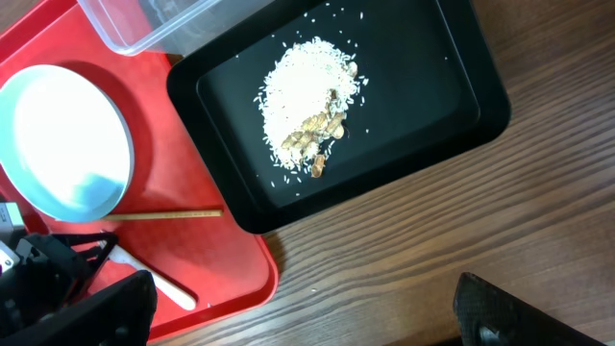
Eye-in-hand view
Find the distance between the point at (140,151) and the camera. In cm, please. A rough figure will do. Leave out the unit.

36

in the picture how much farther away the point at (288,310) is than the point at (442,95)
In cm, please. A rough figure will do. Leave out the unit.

9

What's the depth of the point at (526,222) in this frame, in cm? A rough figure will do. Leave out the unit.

30

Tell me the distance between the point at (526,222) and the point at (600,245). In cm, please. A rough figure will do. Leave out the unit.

7

